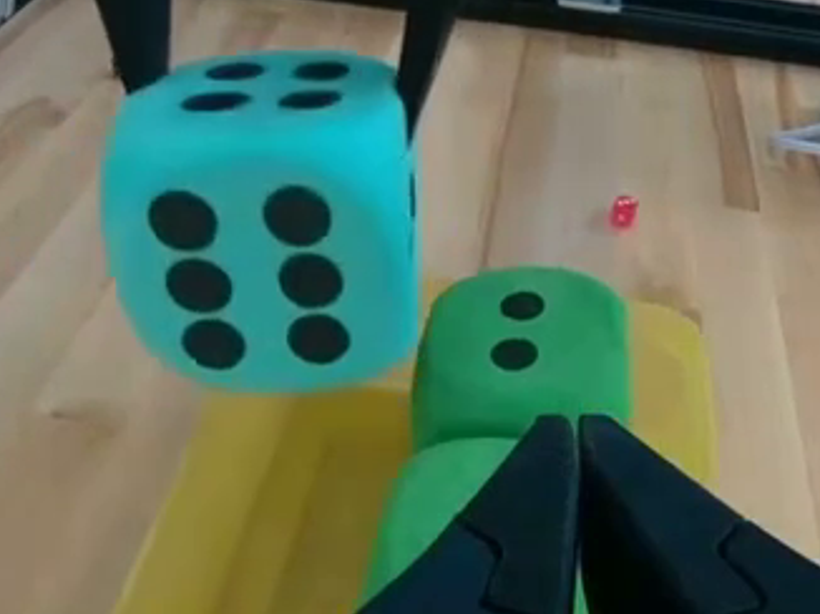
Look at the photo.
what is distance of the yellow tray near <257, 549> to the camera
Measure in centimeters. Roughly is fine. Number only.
33

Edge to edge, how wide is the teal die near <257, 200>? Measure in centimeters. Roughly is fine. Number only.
8

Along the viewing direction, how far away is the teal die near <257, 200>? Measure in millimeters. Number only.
205

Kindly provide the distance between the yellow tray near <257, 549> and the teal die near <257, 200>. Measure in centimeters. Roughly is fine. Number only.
17

